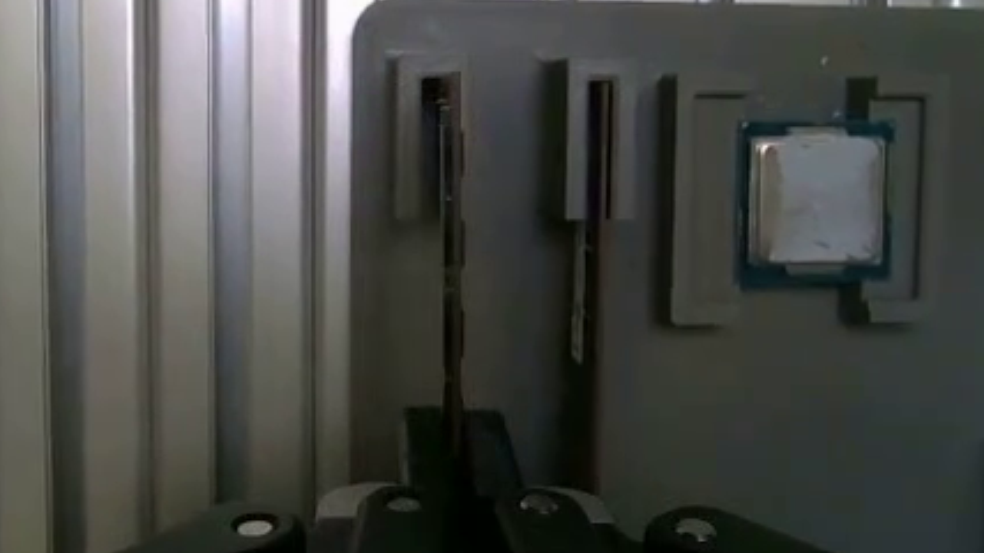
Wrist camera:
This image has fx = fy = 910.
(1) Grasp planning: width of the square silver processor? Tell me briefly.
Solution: It's about 3.2 centimetres across.
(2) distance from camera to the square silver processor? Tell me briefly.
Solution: It's about 20.4 centimetres away.
